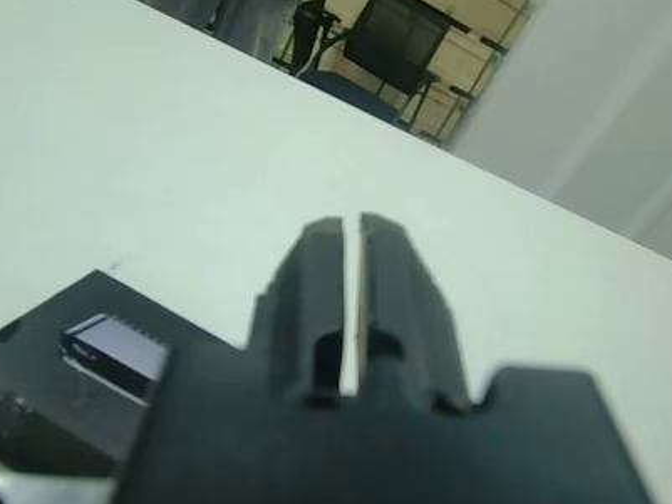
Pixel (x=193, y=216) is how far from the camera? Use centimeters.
25.4 centimeters
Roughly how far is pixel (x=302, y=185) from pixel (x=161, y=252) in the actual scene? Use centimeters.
14.4 centimeters
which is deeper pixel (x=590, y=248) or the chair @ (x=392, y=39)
the chair @ (x=392, y=39)
